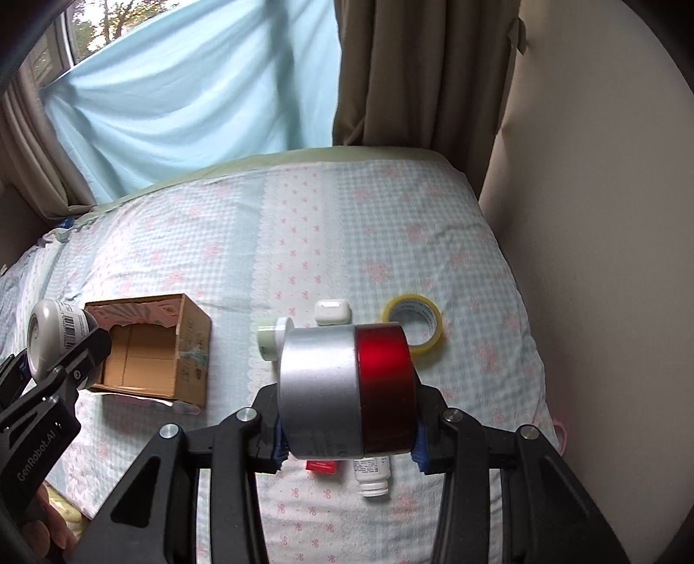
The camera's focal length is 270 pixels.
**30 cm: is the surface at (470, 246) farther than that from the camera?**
Yes.

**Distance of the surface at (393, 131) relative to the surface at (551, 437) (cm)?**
Approximately 83.2 cm.

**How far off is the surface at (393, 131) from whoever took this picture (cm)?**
Approximately 65.5 cm.

